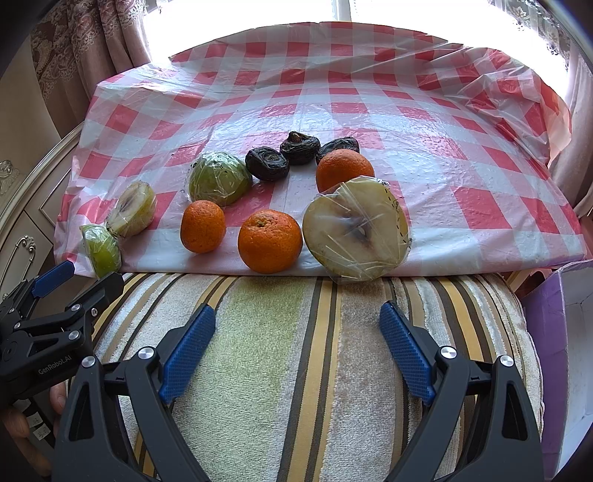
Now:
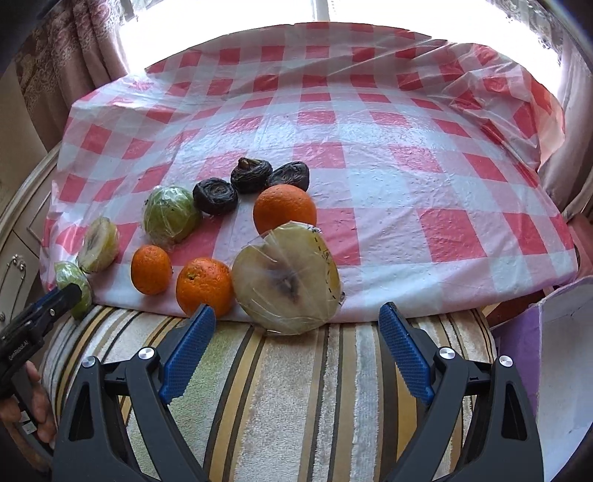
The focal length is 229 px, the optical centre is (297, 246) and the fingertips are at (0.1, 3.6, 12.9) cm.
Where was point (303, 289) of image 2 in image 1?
[376, 235]
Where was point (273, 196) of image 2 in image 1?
[340, 156]
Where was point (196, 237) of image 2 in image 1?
[246, 202]
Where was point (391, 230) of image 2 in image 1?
[432, 200]
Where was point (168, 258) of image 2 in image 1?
[223, 215]
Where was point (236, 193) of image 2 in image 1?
[288, 162]
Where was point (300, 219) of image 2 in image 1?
[368, 176]
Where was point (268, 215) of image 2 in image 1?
[335, 173]
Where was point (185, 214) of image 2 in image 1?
[239, 176]
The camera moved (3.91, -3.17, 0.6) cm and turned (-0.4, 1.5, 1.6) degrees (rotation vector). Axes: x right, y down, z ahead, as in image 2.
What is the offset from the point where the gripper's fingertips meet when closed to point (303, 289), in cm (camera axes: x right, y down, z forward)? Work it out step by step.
In image 1: (376, 235)
Lens distortion: small
With the camera's turn undone = (376, 235) rotated by (0.4, -1.5, -1.6) degrees = (369, 231)
Parallax in x = 369 - 303 = 66 px
Pixels from centre = 369 - 297 = 72 px
Depth = (focal length * move right - pixels from centre * move ahead) / parallax = (229 * 3.91 - 72 * 0.6) / 66 = (895.39 - 43.2) / 66 = 852.19 / 66 = 12.9 cm
Right of the camera = (x - centre x) * depth / focal length = (303 - 297) * 12.9 / 229 = 0.3 cm
Down from the camera = (y - centre y) * depth / focal length = (289 - 246) * 12.9 / 229 = 2.4 cm
Offset = (right, down, depth) - fingertips = (0.3, 2.4, 12.9) - (0.1, 3.6, 12.9) = (0.2, -1.2, 0.0) cm
Is that point where the fingertips would close? maybe
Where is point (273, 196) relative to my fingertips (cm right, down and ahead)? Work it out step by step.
In image 1: (340, 156)
Lens distortion: too large to triangulate
Estimated depth: about 14.2 cm
Right of the camera = (x - centre x) * depth / focal length = (273 - 297) * 14.2 / 229 = -1.5 cm
Down from the camera = (y - centre y) * depth / focal length = (196 - 246) * 14.2 / 229 = -3.1 cm
Offset = (right, down, depth) - fingertips = (-1.5, -3.1, 14.2) - (0.1, 3.6, 12.9) = (-1.6, -6.7, 1.3) cm
Is that point where the fingertips would close? no
